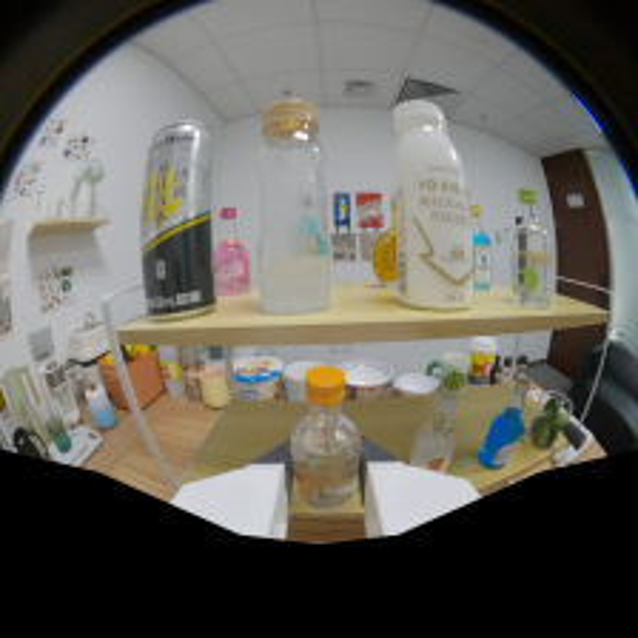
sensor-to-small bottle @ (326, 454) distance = 9.5 centimetres
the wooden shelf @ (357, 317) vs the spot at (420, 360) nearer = The wooden shelf @ (357, 317)
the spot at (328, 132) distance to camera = 164.7 centimetres
